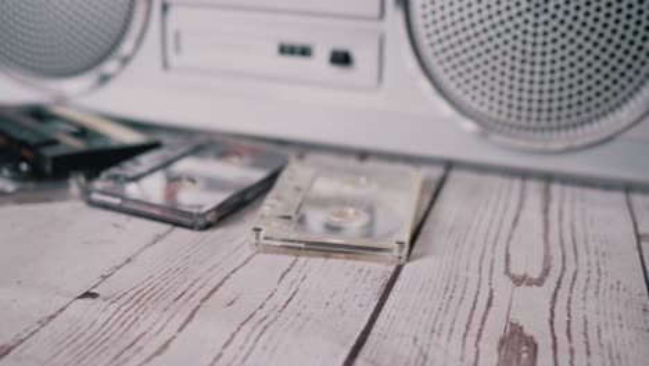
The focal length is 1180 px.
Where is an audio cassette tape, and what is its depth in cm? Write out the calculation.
Location: (187, 182)
Endpoints: (85, 196), (283, 165)
Apparent span = √((283 - 85)² + (196 - 165)²) = 200 px
Real span ≈ 9.2 cm
Distance from the camera = focal length · real span / apparent span = 1180 · 9.2 / 200 = 54.3 cm
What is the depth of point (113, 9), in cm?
59.5
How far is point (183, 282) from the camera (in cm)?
47.0
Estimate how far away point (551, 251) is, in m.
0.506
